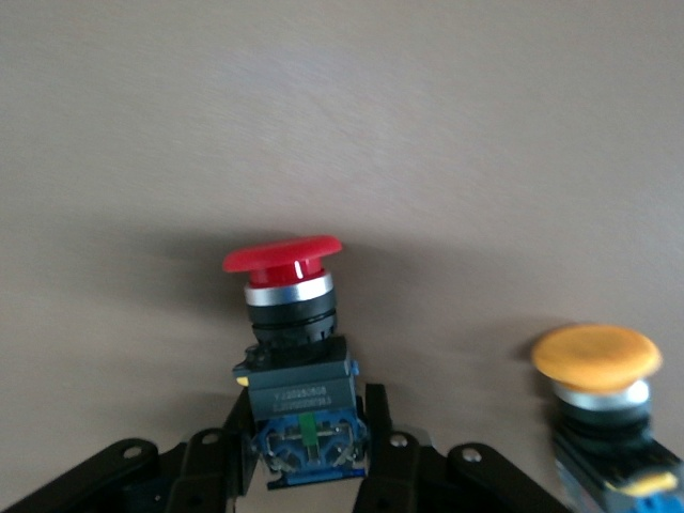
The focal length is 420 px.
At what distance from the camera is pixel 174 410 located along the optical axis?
0.158 m

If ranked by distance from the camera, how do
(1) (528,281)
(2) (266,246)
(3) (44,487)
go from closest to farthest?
(3) (44,487) → (2) (266,246) → (1) (528,281)

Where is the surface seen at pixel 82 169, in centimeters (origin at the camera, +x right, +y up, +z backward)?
(-9.2, 3.1, -14.5)

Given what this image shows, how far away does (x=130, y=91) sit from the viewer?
14.2 centimetres

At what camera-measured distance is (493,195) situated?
0.502ft

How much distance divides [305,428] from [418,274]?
0.067 metres

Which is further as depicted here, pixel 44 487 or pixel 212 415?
pixel 212 415

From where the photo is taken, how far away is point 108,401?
15.6 centimetres

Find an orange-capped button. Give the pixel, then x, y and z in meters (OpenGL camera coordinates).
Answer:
(597, 362), at (0.085, -0.035, -0.138)

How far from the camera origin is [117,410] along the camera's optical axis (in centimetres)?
15.7

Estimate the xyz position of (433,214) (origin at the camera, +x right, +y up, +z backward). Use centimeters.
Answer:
(3.3, 1.6, -15.3)

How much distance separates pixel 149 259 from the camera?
0.150m

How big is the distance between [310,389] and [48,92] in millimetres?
134

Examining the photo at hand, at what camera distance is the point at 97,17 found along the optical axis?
13.9 centimetres

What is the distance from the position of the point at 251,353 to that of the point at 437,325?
7.0 cm

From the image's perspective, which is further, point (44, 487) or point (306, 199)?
point (306, 199)

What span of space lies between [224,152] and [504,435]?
15.4cm

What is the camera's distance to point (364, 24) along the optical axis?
0.143m
